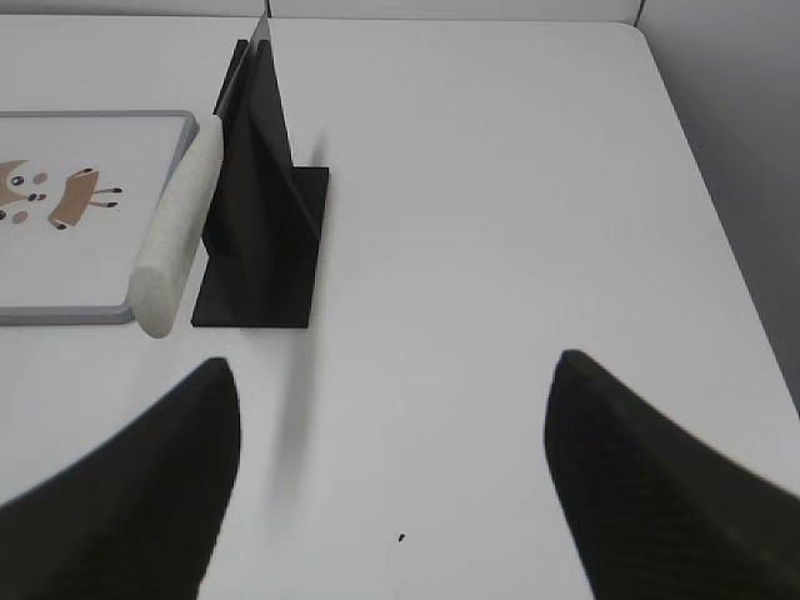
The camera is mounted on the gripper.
Is the black stand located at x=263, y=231 on the left or right of the gripper as seen in the photo? Tell me briefly.

I'm going with left.

how far ahead of the gripper tips is the black stand along its axis
In centimeters, please. Tell me briefly.

28.0 centimetres ahead.

